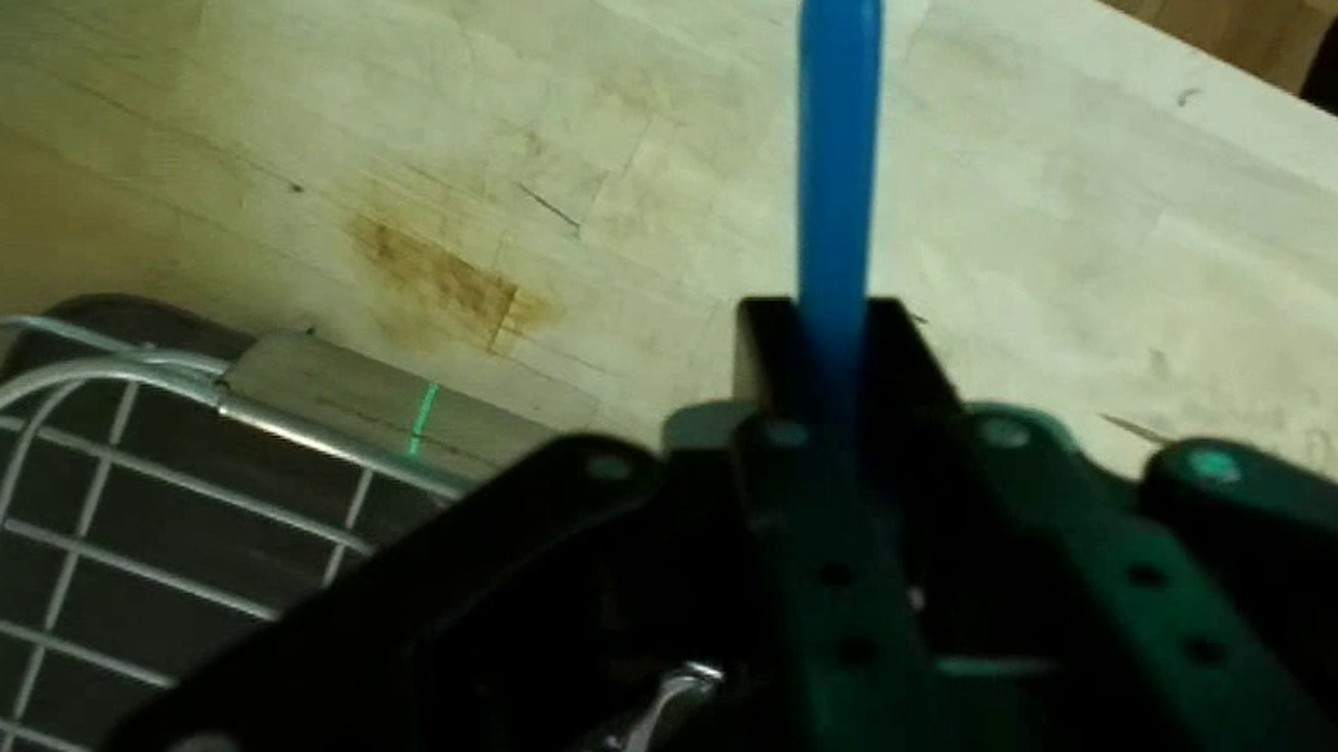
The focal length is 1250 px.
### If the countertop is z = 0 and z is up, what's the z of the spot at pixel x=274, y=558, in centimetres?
About 4.9 centimeters

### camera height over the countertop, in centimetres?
About 40.4 centimeters

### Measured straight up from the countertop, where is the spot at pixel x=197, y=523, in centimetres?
About 4.9 centimeters

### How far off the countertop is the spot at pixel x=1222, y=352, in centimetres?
About 0.0 centimeters

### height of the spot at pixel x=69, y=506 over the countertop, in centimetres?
About 5.1 centimeters

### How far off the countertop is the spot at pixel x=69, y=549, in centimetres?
About 5.0 centimeters

